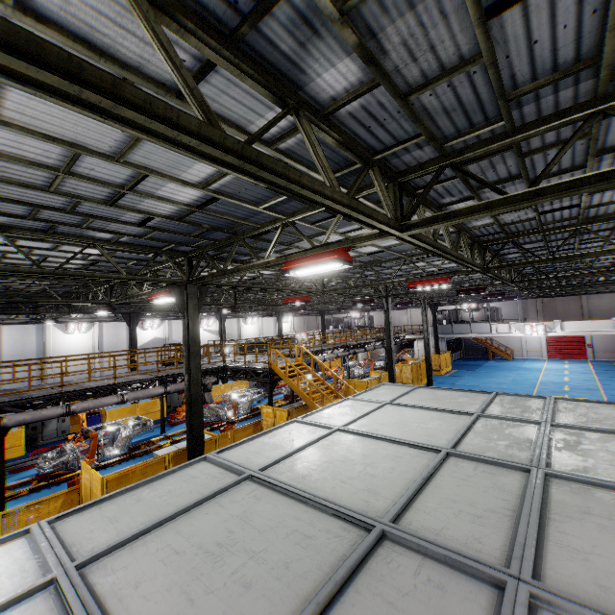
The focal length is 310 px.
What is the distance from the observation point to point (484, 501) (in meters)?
3.23

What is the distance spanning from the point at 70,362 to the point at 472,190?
39.3 m

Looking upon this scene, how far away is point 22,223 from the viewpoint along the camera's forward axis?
7188 millimetres

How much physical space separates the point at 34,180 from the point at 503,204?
7714mm

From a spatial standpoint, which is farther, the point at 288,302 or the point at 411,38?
the point at 288,302

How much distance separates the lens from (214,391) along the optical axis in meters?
26.8

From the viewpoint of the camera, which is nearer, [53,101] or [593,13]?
[593,13]

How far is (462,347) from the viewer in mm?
46750

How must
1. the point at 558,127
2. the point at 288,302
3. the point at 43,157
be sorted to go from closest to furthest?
the point at 558,127 < the point at 43,157 < the point at 288,302

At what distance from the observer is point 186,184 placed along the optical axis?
5617 millimetres

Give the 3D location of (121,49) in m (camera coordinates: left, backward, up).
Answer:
(1.79, -2.95, 2.48)

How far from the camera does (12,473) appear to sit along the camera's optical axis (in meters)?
14.8

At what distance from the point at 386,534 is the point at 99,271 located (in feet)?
46.2

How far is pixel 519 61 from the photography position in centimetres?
337

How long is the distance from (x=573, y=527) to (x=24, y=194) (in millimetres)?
9229

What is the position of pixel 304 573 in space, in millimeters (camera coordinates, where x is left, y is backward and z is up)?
(27, -2430, -2099)

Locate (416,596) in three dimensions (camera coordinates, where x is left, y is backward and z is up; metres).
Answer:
(-0.77, -2.17, -2.04)

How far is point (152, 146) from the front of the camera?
4.52 meters

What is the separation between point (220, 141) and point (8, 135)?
11.6 feet

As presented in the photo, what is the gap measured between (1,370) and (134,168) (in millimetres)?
35572

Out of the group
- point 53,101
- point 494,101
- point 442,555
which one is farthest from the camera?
point 494,101

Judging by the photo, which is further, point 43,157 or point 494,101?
point 43,157

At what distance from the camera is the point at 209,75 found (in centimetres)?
331
